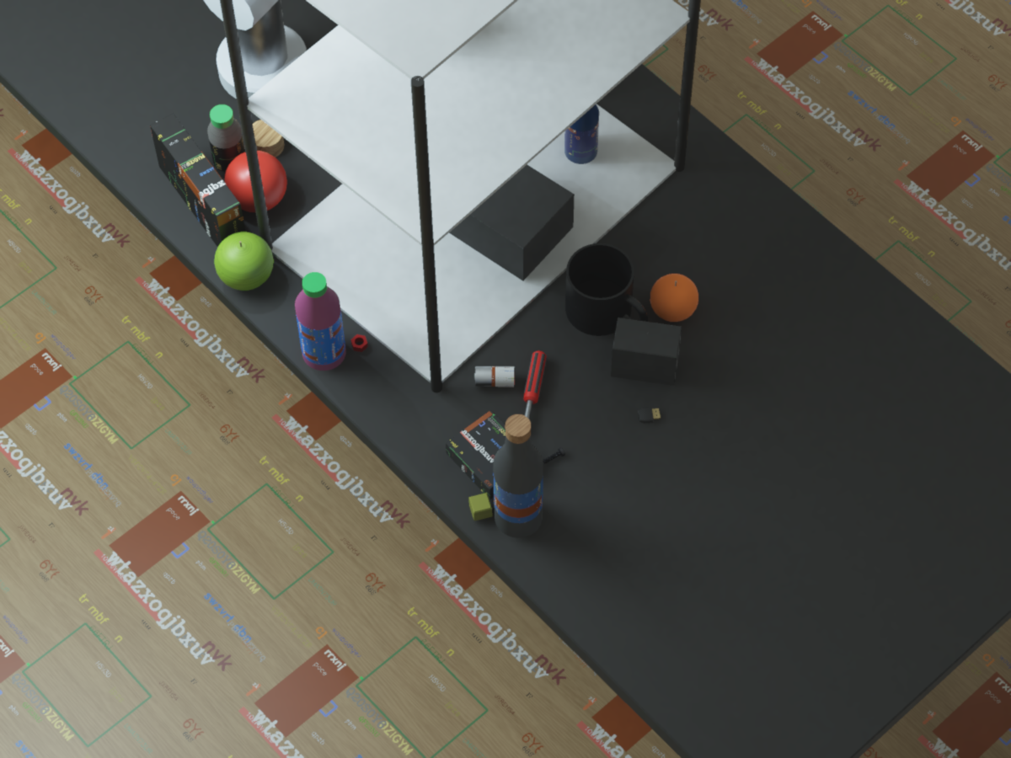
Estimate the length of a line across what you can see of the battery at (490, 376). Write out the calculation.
Physical size ≈ 5.1 cm
Edge pixels: (474, 376), (514, 376)
Size in pixels = 514 - 474 = 40 px
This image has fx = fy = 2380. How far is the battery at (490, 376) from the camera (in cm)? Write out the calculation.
Depth = focal length * physical size / size in pixels = 2380 * 5.1 / 40 = 303.4 cm
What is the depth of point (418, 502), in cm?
377.3
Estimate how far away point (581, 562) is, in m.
2.943
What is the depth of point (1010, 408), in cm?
305.0
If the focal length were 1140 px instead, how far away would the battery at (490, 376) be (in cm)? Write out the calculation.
Depth = focal length * physical size / size in pixels = 1140 * 5.1 / 40 = 145.3 cm
